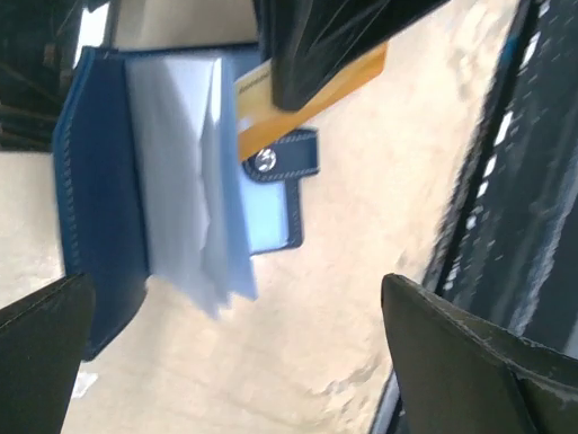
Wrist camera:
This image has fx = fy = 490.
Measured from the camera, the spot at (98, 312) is 6 inches away.
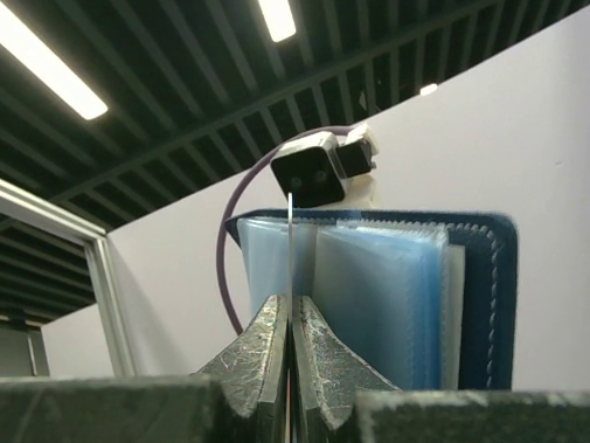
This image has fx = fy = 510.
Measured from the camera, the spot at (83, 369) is 41 inches away.
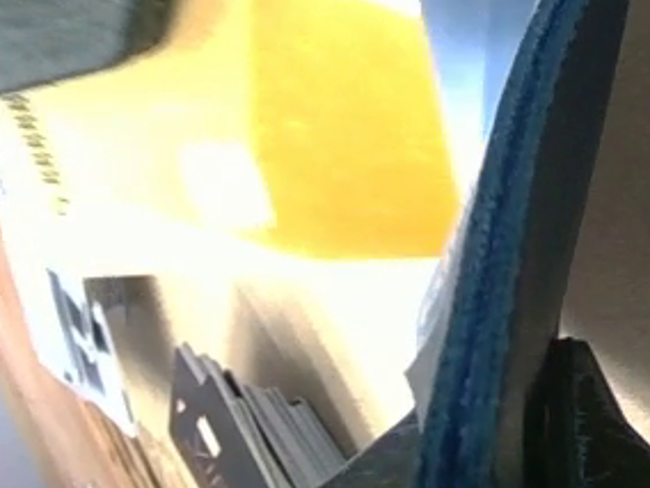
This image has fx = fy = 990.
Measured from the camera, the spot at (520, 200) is 3 inches away.
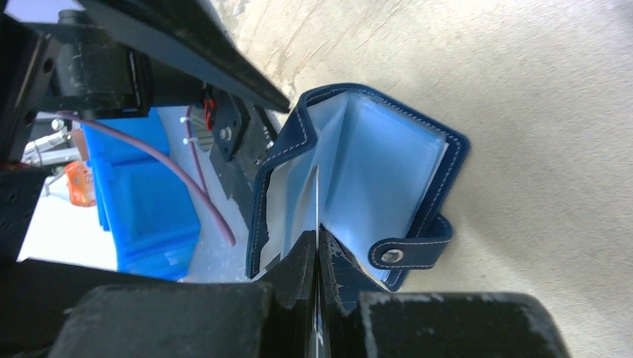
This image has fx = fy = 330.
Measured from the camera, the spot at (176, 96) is 13 inches away.
